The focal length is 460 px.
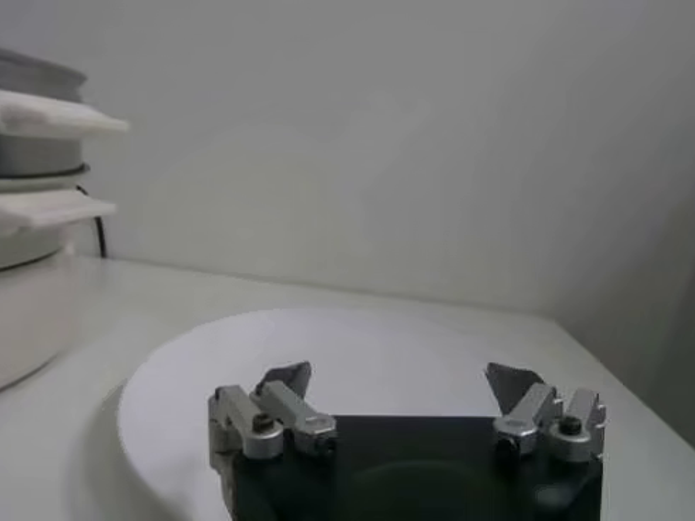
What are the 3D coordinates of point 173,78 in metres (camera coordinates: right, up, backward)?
(-0.218, 0.229, -0.599)

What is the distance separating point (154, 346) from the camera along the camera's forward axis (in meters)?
0.426

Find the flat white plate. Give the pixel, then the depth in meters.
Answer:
(346, 347), 0.444 meters

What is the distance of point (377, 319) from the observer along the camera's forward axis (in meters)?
0.484

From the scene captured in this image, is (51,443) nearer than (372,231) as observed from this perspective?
Yes

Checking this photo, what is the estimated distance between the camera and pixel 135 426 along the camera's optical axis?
278 millimetres

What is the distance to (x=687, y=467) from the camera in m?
0.329

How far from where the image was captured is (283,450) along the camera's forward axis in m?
0.147

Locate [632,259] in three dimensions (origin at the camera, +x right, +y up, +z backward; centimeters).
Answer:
(38.9, 0.1, -60.6)

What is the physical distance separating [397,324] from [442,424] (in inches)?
12.62

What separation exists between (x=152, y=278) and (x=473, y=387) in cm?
42.0

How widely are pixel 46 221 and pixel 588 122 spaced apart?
57.5cm

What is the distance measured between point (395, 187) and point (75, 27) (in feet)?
1.451

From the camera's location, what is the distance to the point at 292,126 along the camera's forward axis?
1.948 ft

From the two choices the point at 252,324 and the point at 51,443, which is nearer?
the point at 51,443

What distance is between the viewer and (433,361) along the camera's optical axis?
1.424 ft

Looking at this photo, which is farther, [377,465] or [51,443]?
[51,443]

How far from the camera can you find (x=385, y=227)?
61.7 centimetres
